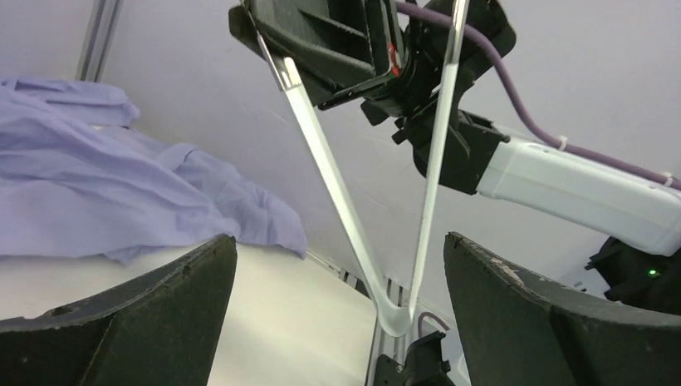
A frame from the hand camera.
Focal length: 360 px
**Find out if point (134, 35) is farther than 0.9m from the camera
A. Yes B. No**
B

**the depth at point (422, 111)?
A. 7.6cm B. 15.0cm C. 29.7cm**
C

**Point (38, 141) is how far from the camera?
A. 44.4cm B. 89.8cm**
A

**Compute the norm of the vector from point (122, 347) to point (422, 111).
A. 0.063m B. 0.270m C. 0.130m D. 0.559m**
B

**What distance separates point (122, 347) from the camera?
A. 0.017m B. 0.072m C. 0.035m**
B

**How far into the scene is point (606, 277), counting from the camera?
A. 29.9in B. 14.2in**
B

